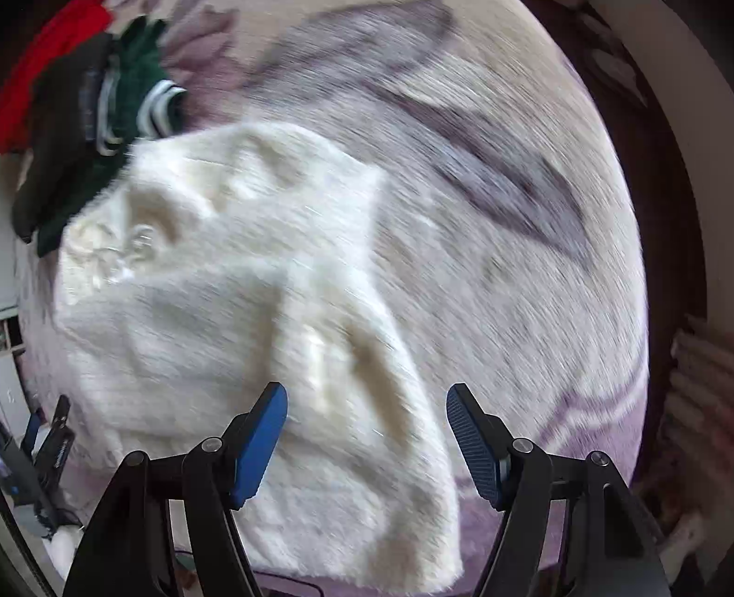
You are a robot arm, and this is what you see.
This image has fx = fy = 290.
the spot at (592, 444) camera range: 0.183 metres
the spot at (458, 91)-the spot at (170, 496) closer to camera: the spot at (170, 496)
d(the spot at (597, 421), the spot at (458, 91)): 0.311 metres
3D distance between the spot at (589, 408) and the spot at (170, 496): 0.287 metres
